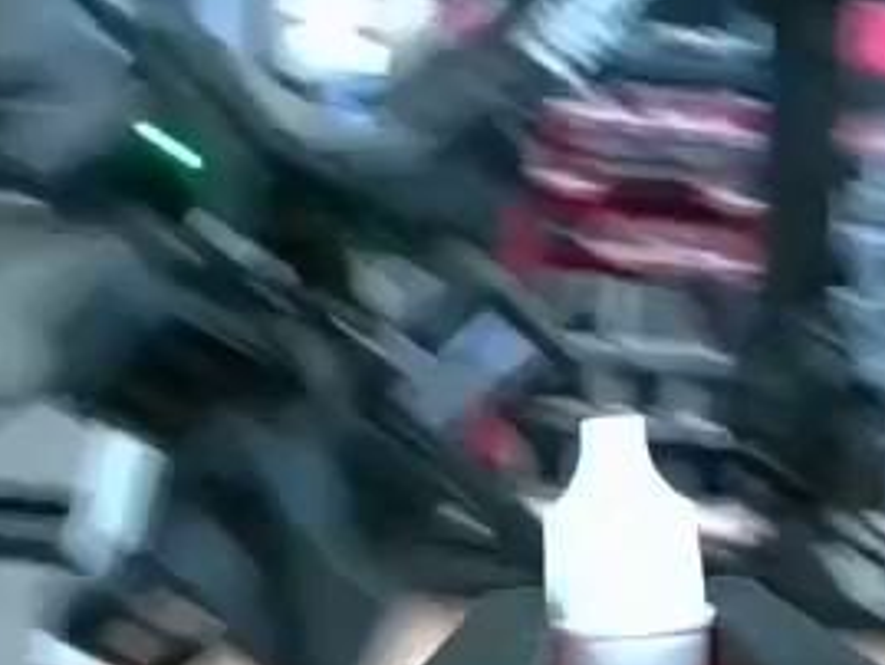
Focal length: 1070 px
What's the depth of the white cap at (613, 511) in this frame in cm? Approx. 10 cm.
